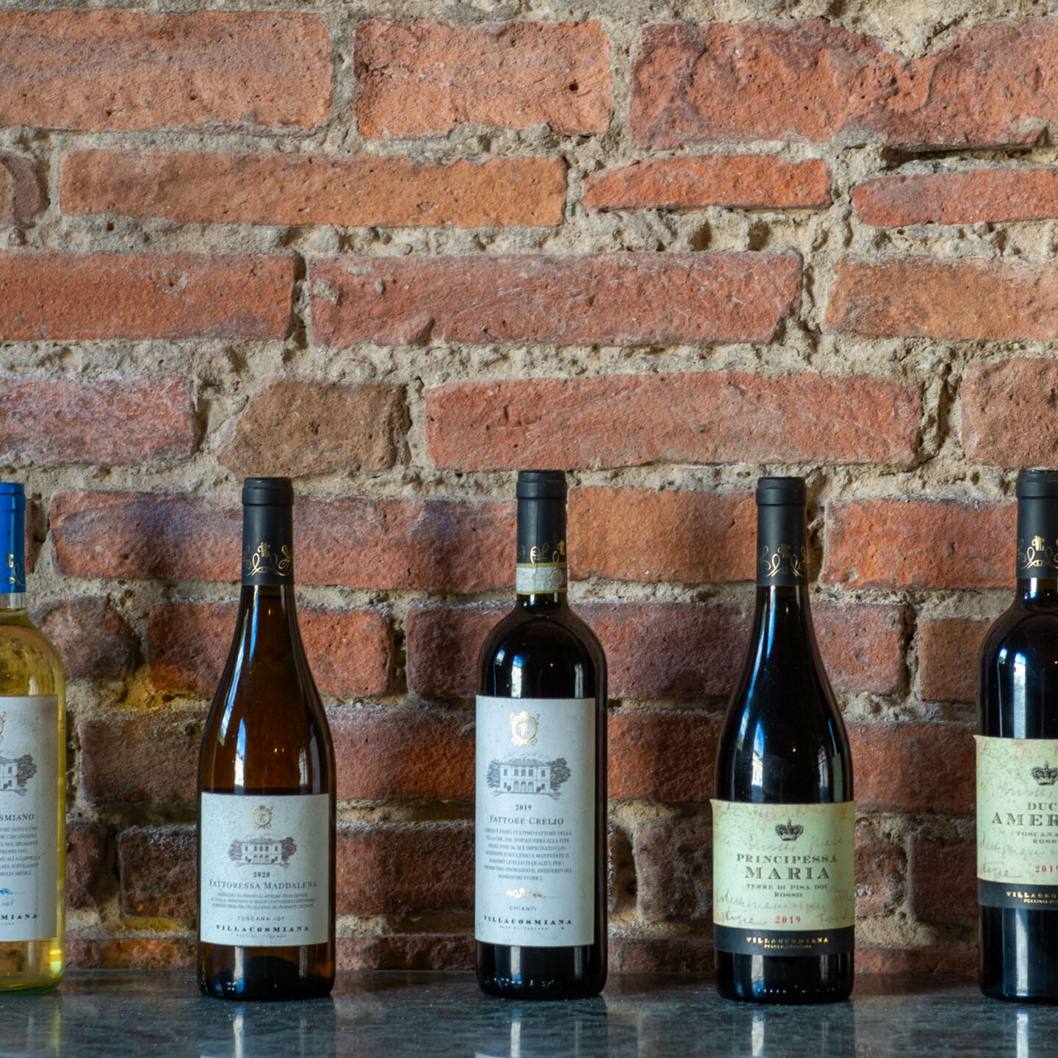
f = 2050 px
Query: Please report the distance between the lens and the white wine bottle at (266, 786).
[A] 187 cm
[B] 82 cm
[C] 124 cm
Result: [C]
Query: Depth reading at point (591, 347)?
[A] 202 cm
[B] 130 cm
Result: [B]
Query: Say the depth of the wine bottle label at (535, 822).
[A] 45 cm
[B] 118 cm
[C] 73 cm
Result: [B]
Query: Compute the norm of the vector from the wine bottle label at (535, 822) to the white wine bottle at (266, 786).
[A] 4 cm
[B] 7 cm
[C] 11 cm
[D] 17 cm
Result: [D]
